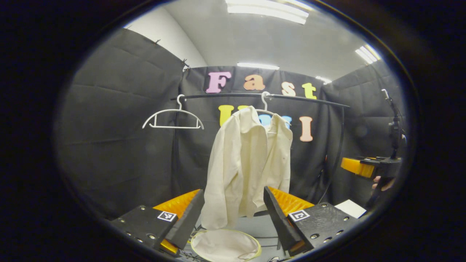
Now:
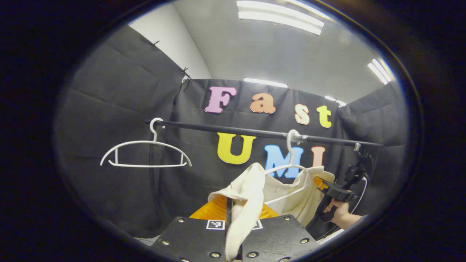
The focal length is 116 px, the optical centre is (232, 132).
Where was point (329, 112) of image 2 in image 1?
[314, 88]
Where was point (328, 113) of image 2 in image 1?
[313, 89]
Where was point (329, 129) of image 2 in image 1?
[314, 102]
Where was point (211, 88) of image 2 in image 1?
[209, 73]
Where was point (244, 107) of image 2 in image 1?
[239, 86]
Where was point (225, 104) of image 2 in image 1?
[222, 85]
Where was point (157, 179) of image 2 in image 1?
[170, 156]
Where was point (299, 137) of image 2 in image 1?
[269, 95]
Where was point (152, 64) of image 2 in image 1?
[157, 58]
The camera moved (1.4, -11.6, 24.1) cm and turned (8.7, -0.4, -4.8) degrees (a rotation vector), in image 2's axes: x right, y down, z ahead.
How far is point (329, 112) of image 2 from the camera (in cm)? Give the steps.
In image 1: (314, 88)
Lens distortion: too large to triangulate
Depth ≈ 90.7 cm
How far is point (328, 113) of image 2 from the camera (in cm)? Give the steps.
In image 1: (313, 89)
Lens distortion: too large to triangulate
Depth ≈ 90.9 cm
